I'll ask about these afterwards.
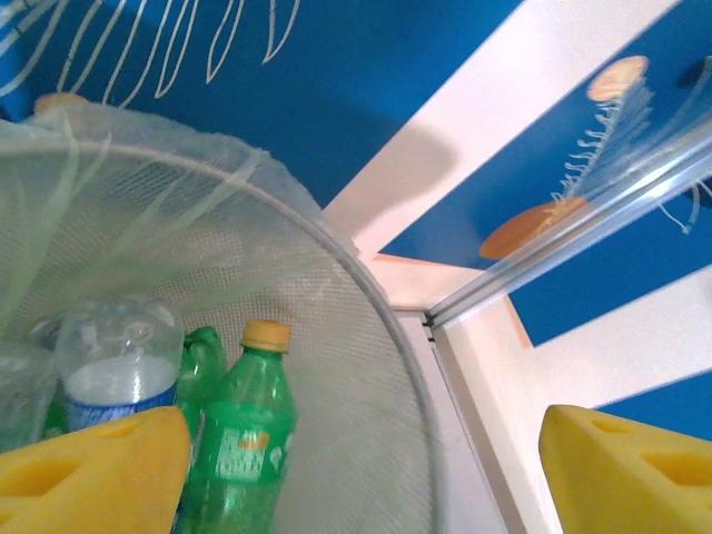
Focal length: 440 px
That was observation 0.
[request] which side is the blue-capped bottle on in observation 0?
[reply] Left
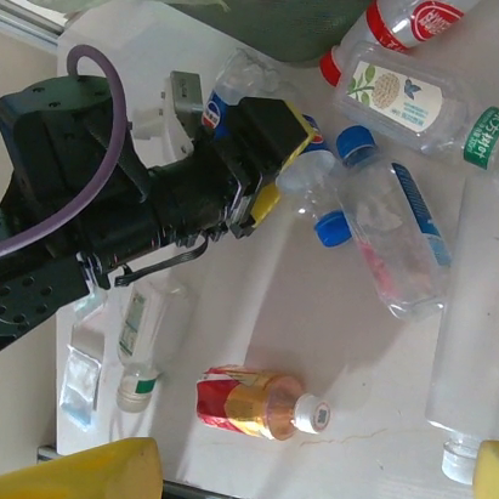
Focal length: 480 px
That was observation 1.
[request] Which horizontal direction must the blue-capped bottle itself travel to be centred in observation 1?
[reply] Left
